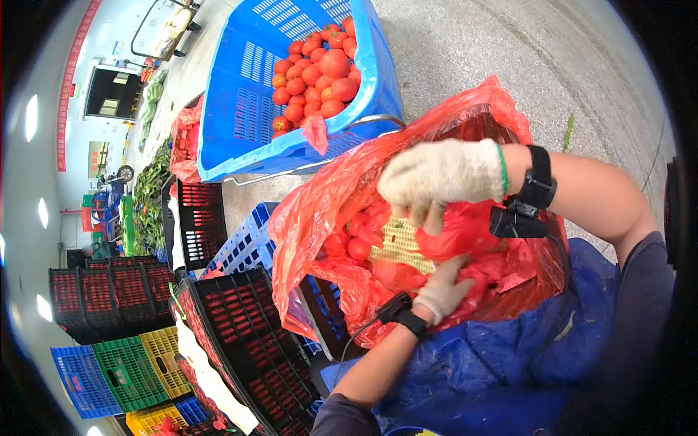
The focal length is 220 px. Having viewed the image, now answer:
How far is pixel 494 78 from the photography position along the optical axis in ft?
0.722

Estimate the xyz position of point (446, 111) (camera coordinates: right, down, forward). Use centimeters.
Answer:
(17.1, -16.7, 30.7)

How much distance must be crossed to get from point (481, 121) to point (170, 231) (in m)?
1.400

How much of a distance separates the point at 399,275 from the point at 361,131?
0.327 metres

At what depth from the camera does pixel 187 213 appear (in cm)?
86.8

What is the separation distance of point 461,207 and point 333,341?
382 mm

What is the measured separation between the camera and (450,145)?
18.1 centimetres

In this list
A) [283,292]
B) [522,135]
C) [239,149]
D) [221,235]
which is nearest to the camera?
[522,135]

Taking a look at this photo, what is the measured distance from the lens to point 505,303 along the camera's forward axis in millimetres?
296

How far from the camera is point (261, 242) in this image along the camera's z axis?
666 mm

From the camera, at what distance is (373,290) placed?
18.58 inches

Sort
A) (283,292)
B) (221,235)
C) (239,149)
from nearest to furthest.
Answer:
1. (283,292)
2. (239,149)
3. (221,235)

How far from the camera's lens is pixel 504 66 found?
0.401 metres

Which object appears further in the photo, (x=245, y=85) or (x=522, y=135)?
(x=245, y=85)

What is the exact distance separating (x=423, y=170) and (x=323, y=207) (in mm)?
244

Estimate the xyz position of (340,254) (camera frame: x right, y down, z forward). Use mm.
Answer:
(-4, 103, 557)

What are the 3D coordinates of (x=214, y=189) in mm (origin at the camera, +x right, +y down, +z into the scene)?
(-662, -127, 1025)

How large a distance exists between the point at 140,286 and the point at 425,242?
1641 millimetres

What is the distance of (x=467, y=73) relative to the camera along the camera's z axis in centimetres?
46.7

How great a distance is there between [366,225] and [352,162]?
19.5 cm

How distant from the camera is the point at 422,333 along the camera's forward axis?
11.94 inches

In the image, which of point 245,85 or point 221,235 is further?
point 221,235
